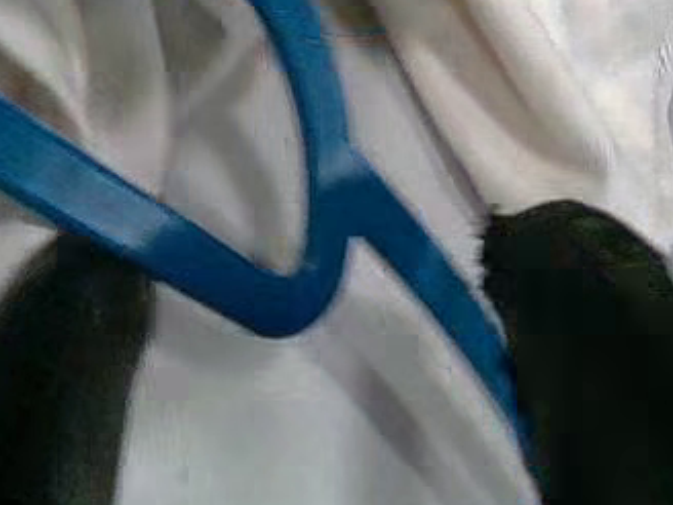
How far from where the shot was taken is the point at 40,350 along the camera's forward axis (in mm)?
72

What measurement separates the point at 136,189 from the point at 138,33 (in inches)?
0.98

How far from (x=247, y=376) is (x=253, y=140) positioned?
0.116 ft

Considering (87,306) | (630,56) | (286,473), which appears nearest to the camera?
(87,306)

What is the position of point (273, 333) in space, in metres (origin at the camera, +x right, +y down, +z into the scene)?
(-0.008, 0.010, 0.105)

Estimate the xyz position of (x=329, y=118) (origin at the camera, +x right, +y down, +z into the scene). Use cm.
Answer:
(-0.1, -1.9, 11.8)

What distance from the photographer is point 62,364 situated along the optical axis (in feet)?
0.236

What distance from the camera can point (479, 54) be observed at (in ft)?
0.477

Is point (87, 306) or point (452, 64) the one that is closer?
point (87, 306)

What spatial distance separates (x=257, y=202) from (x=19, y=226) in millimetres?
43

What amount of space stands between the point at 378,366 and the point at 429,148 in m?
0.041

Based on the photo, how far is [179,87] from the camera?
113 millimetres

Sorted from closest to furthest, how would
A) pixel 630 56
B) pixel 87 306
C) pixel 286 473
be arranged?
pixel 87 306
pixel 286 473
pixel 630 56

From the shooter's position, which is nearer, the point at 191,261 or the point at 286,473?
the point at 191,261

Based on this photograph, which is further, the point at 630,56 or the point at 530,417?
the point at 630,56

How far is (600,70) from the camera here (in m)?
0.183

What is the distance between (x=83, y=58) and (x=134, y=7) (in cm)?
1.1

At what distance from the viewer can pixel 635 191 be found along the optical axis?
18.7 cm

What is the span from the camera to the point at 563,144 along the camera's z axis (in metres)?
0.164

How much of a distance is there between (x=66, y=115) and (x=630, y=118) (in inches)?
5.55

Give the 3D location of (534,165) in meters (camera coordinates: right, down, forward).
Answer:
(0.038, -0.017, 0.164)

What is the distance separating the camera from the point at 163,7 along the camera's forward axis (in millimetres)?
110

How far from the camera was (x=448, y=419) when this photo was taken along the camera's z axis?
0.538 feet
